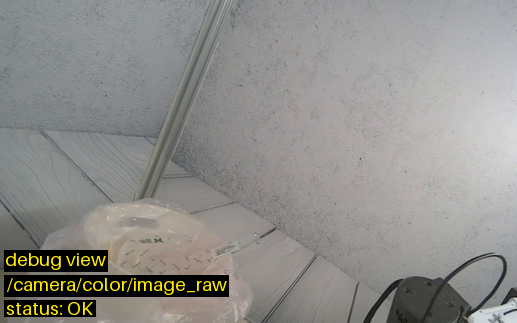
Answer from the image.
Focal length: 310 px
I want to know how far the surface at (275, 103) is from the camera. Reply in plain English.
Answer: The camera is 78.7cm from the surface at (275, 103).
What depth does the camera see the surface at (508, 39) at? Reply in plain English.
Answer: It's roughly 56.6cm from the lens.
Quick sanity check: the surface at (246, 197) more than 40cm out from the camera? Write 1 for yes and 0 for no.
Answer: 1
